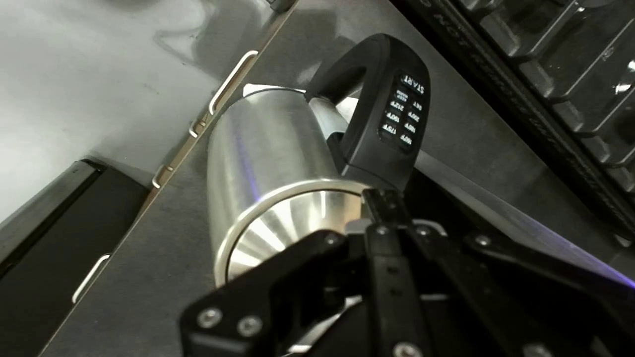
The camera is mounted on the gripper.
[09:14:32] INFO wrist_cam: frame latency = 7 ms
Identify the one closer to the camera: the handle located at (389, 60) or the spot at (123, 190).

The handle located at (389, 60)

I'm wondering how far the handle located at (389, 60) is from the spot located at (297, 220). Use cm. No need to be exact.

11 cm

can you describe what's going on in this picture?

a silver electric kettle with a black handle sits on a dark grey surface, seen at a tilted angle. a black mechanical gripper with visible screws reaches in from the bottom. there's a black tray or rack with a ridged, clear-looking inside at the top right, and a pale grey floor at the top left.

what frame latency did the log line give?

the log gives a frame latency of 7 ms.

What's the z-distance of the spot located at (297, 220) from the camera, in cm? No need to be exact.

19 cm

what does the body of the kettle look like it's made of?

brushed metal, probably stainless steel

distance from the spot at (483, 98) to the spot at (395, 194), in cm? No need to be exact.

35 cm

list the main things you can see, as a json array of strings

["silver kettle with black handle", "black gripper", "dark grey surface", "black tray or rack with ridges", "pale grey floor"]

